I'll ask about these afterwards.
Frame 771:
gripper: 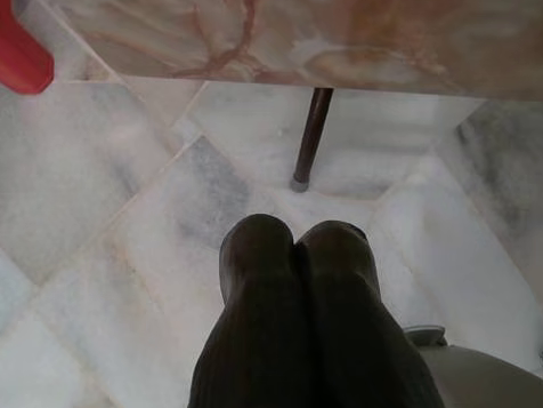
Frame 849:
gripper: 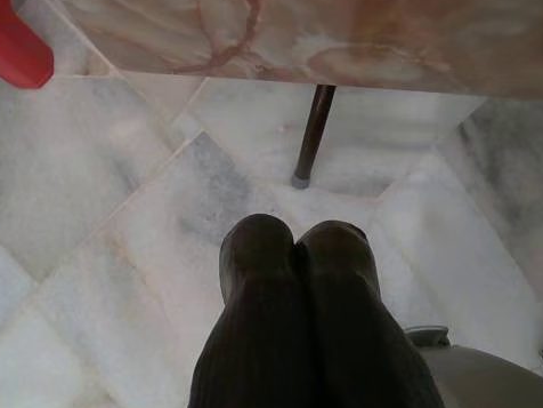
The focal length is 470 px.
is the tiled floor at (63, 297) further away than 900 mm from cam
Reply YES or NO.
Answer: NO.
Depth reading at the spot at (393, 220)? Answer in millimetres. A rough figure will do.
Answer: Roughly 646 mm.
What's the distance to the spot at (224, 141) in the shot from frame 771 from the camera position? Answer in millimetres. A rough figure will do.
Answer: Roughly 673 mm.
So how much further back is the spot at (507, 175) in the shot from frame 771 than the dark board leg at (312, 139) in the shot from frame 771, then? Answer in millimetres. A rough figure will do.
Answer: Roughly 101 mm.
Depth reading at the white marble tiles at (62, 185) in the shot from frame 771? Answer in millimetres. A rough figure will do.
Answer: Roughly 681 mm.
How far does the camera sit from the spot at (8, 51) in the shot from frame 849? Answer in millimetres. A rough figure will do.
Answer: Roughly 616 mm.
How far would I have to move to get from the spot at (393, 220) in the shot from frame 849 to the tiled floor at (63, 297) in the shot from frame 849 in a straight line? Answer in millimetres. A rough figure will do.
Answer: Roughly 492 mm.
